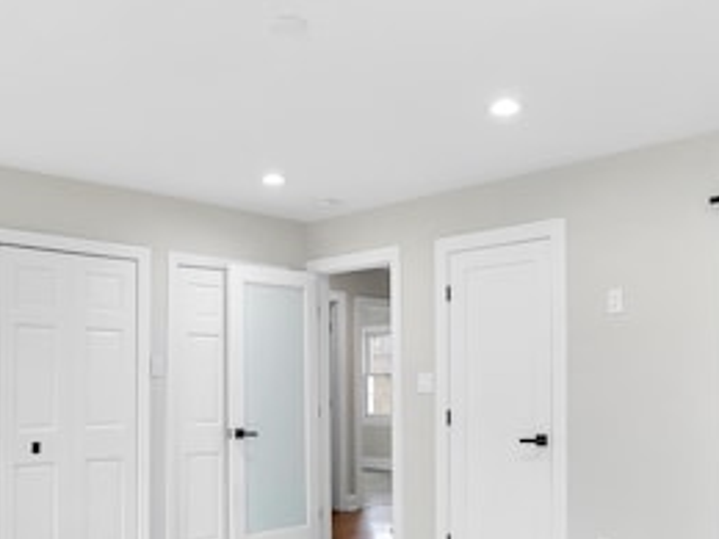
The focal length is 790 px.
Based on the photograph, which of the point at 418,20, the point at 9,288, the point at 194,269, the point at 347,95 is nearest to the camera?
the point at 418,20

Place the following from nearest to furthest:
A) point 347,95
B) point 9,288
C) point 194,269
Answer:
point 347,95, point 9,288, point 194,269

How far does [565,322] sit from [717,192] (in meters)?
1.02

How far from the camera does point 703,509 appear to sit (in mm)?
3696

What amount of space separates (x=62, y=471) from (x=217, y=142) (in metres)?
2.15

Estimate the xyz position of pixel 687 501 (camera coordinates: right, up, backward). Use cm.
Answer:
(164, -117, -377)

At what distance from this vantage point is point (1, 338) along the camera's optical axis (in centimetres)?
449

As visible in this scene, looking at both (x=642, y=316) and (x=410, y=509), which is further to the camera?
(x=410, y=509)

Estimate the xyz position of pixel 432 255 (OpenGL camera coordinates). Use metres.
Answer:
(0.49, 0.06, -5.22)

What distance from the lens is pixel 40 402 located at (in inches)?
180

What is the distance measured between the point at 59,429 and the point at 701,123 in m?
3.87

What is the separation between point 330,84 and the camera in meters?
3.44

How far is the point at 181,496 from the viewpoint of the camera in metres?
5.08

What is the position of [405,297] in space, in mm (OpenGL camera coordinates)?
(313, -212, -5335)

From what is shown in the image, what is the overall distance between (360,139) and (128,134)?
45.9 inches

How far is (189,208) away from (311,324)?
122 cm

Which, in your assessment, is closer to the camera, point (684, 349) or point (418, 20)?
point (418, 20)

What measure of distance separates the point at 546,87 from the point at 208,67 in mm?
1396

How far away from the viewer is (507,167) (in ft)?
15.2

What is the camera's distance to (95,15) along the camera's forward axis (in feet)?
9.35

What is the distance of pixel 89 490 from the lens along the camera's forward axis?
4.69 m

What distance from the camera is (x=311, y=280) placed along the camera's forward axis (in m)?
5.94

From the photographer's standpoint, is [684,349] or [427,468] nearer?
[684,349]
